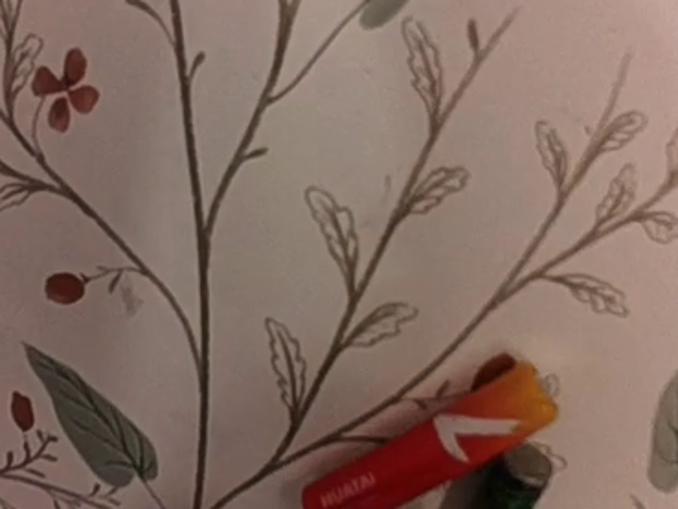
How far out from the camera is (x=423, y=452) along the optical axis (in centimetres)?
8.9

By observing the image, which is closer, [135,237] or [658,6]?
[658,6]

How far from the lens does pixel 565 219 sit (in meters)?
0.08

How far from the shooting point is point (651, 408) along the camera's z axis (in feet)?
0.30

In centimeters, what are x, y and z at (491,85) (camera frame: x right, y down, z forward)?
(2.0, -2.3, 8.0)

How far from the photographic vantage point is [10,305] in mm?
102

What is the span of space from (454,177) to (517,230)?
0.46 inches

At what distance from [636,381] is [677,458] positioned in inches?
0.74

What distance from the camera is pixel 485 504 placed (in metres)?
0.09

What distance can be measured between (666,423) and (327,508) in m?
0.06

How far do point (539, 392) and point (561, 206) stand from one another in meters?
0.03

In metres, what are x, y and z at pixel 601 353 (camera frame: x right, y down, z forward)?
(0.040, 0.015, 0.089)

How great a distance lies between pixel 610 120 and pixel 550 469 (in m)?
0.05

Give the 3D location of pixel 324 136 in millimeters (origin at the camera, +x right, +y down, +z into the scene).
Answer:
(-2, -16, 86)

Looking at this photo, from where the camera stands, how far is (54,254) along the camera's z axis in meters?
0.10

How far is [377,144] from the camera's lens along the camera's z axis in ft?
0.28

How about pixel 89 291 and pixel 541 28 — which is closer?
pixel 541 28

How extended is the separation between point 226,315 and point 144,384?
2.1cm

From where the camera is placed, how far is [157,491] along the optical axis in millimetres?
110

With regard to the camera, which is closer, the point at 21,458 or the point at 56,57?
the point at 56,57

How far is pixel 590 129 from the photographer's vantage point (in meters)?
0.08
